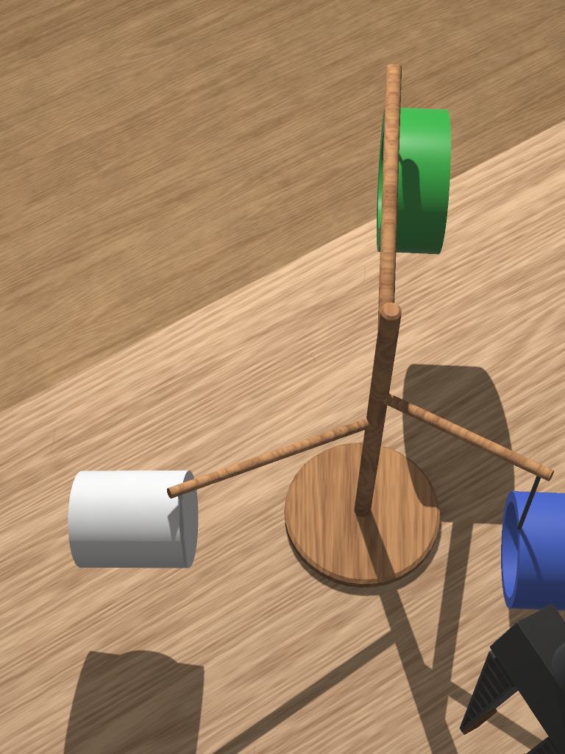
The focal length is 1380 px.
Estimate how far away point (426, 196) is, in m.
1.035
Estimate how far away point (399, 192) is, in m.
1.034
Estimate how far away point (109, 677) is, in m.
1.125
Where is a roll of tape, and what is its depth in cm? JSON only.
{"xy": [420, 180], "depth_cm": 103.2}
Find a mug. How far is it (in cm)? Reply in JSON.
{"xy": [132, 520], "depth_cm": 99.3}
